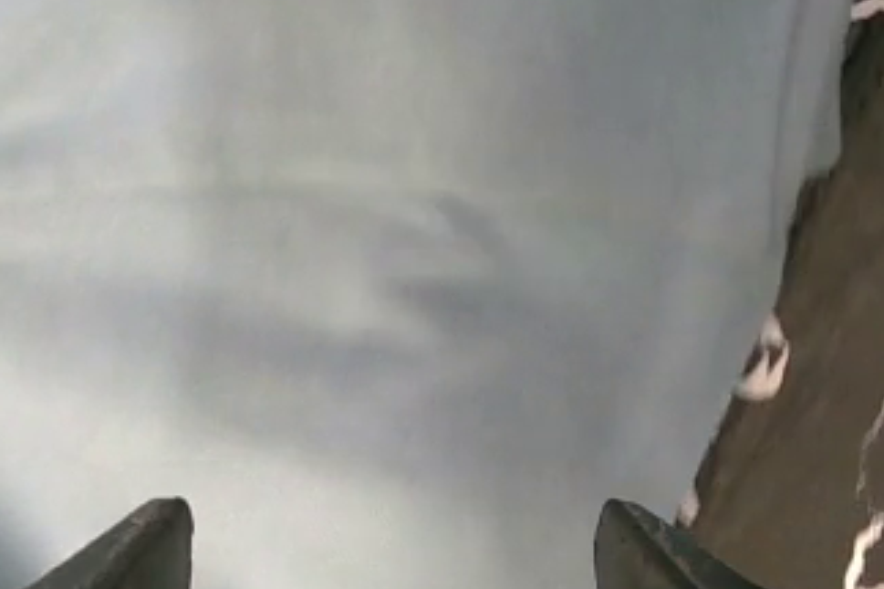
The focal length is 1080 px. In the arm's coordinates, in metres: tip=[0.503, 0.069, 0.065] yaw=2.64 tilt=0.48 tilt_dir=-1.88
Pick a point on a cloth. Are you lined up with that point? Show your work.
Cloth: pixel (291, 124)
Going straight down, the gripper lands at: (421, 378)
Gap right in the picture ≈ -0.022 m
Gap up in the picture ≈ 0.046 m
Picture right, in the arm's axes = (cos(yaw), sin(yaw)) = (cos(2.64), sin(2.64)) = (-0.877, 0.481)
Picture up, in the arm's axes = (-sin(yaw), cos(yaw)) = (-0.481, -0.877)
Move = gap right × picture right + gap up × picture up = -0.022 × (-0.877, 0.481) + 0.046 × (-0.481, -0.877) = (-0.003, -0.051) m
New position = tip + move = (0.503, 0.069) + (-0.003, -0.051) = (0.500, 0.018) m
Distance to move = √((-0.003)² + (-0.051)²) = 0.051 m
Lined up (within 0.02 m)? 0.051 ≥ 0.02, so no
